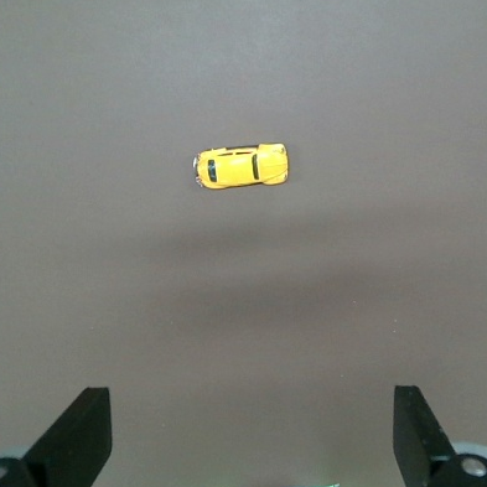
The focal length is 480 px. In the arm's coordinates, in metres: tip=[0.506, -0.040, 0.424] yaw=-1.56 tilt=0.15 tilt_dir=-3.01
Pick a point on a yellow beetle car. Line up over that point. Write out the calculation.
Yellow beetle car: at (250, 164)
Going straight down, the gripper lands at: (267, 181)
Error right in the picture: about -0.018 m
Error up in the picture: about 0.022 m
Picture right, in the arm's axes = (cos(yaw), sin(yaw)) = (cos(-1.56), sin(-1.56)) = (0.011, -1.000)
Picture up, in the arm's axes = (-sin(yaw), cos(yaw)) = (1.000, 0.011)
Move = error right * picture right + error up * picture up = -0.018 * (0.011, -1.000) + 0.022 * (1.000, 0.011) = (0.022, 0.018) m
New position = tip + move = (0.506, -0.040) + (0.022, 0.018) = (0.528, -0.022) m
Length of the move = sqrt(0.022^2 + 0.018^2) = 0.028 m
Already lined up (within 0.02 m)? 0.028 >= 0.02, so no
